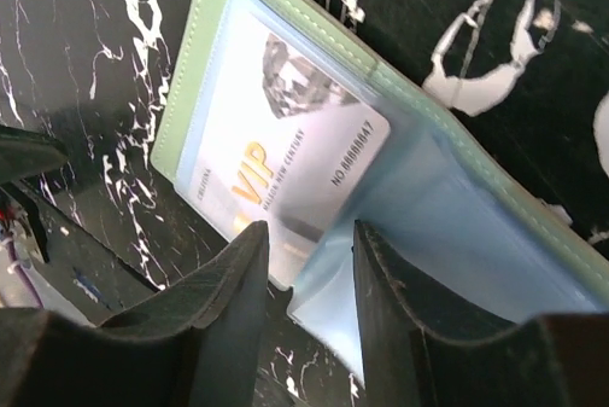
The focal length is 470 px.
### What's the distance from my viewpoint to the card holder at x=439, y=198?
Options: 0.240 metres | 0.120 metres
0.120 metres

### Tell me the sideways distance I'd have to cover to line up with the card holder at x=439, y=198.
Options: 0.033 metres to the left | 0.033 metres to the right
0.033 metres to the right

### Report the distance the pale vip card lies ahead of the fingertips along the gripper's heading. [m]
0.016 metres.

### Tell me the sideways offset of the pale vip card relative to the end effector. [m]
0.006 metres to the left.

